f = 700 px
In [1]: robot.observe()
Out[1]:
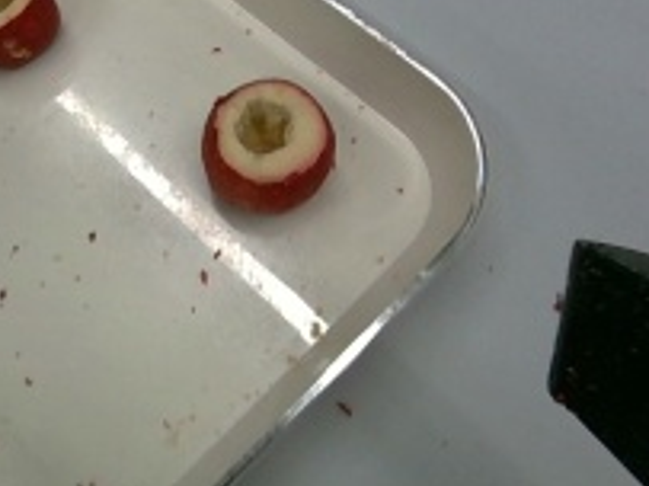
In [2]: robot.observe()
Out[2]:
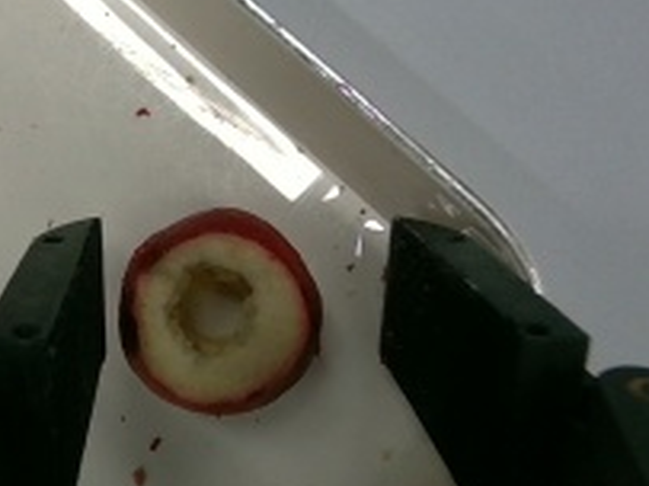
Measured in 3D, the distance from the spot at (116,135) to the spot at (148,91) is 10 mm.
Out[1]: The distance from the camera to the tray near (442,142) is 170 mm.
